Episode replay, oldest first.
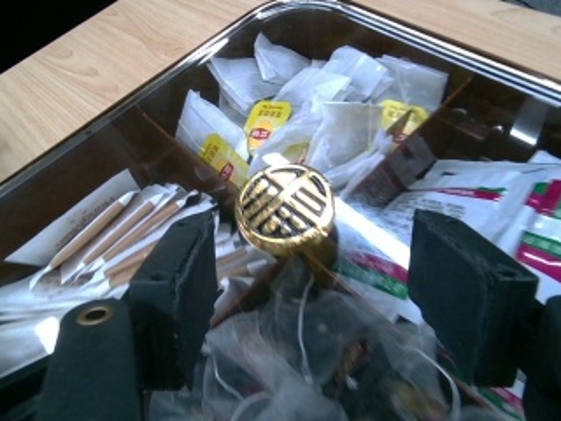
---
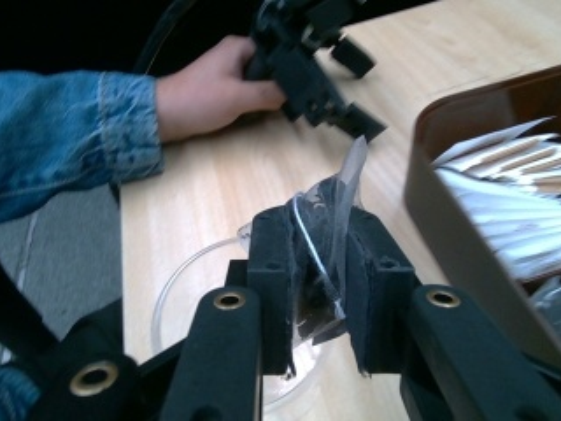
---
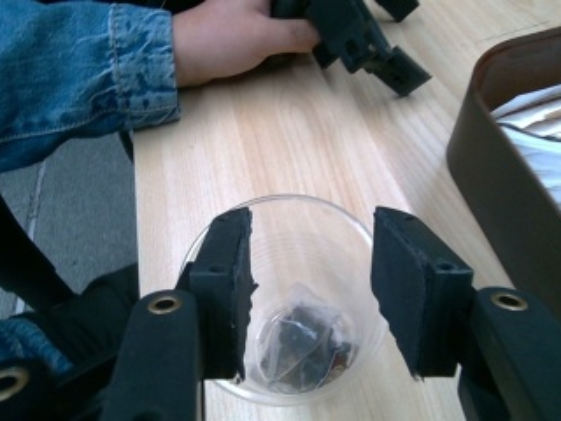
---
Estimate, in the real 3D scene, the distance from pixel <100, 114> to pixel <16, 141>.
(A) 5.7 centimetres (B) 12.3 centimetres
A
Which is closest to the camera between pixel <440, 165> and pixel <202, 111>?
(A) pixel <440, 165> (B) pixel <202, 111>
A
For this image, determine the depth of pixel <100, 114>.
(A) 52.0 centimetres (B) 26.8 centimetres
B
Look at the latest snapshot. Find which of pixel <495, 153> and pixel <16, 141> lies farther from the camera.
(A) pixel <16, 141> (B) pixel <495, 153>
A
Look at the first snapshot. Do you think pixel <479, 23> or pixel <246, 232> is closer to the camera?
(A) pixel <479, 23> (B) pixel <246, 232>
B
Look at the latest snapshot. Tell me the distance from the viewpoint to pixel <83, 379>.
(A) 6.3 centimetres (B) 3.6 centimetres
A
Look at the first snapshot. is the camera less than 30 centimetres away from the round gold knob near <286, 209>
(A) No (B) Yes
B
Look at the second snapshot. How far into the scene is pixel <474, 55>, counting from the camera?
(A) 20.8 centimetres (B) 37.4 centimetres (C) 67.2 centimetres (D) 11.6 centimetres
B
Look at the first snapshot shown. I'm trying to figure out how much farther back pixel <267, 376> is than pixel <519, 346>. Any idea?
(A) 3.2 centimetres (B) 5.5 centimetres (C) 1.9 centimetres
B
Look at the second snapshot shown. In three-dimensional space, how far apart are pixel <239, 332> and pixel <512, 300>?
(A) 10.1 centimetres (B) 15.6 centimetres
B
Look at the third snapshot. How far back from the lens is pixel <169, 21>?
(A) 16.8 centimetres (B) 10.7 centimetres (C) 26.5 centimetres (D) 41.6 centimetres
C
